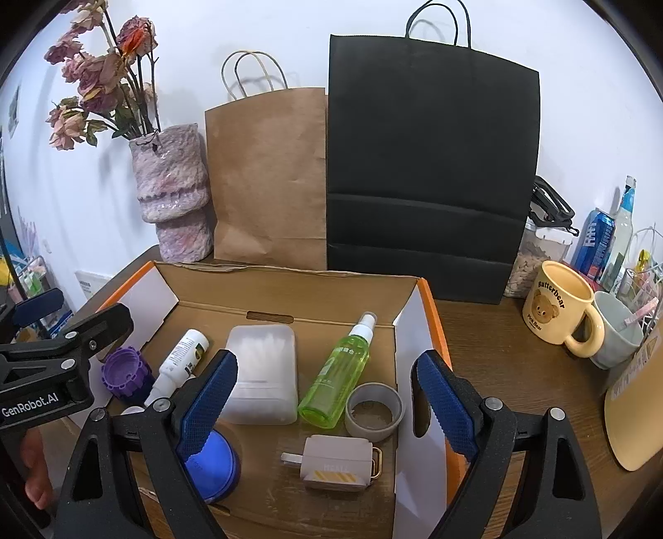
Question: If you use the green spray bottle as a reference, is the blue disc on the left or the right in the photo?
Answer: left

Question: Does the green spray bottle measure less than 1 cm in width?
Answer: no

